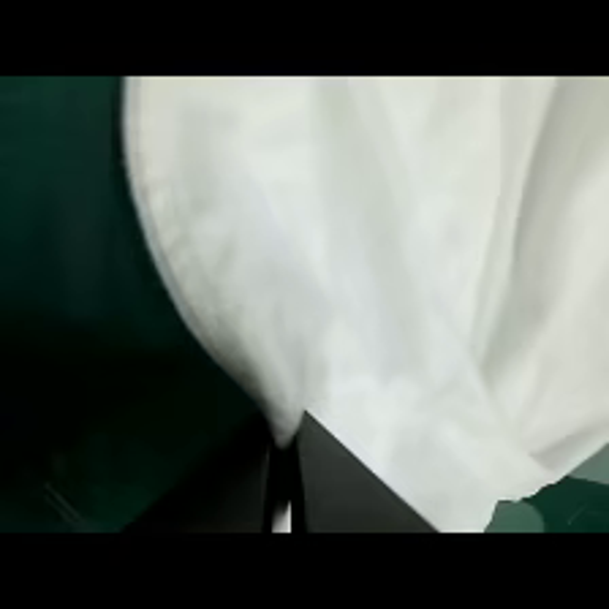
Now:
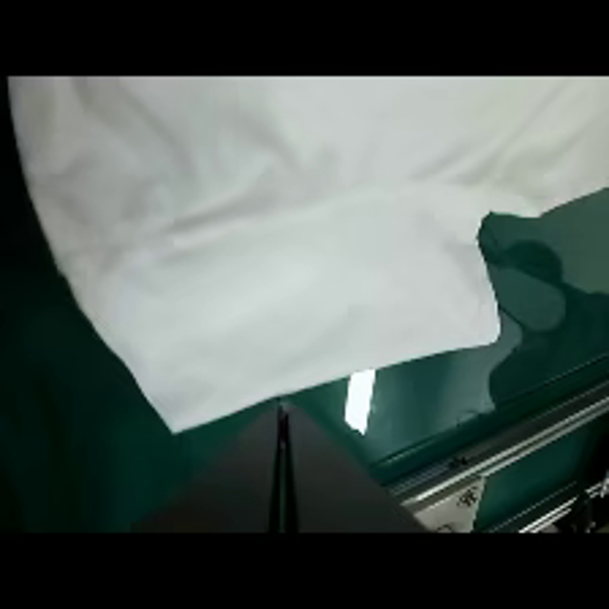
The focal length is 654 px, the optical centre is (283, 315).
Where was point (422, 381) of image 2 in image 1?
out of view
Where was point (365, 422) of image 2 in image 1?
out of view
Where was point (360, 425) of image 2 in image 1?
out of view
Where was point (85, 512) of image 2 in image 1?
out of view
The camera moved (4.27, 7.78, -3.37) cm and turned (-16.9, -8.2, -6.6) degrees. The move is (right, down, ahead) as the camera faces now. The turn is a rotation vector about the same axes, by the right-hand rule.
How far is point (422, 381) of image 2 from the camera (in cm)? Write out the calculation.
Match in image 1: out of view, so can't triangulate
Estimated depth ≈ 42.3 cm
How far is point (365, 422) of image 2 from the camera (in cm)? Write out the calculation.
Match in image 1: out of view, so can't triangulate
Estimated depth ≈ 41.3 cm
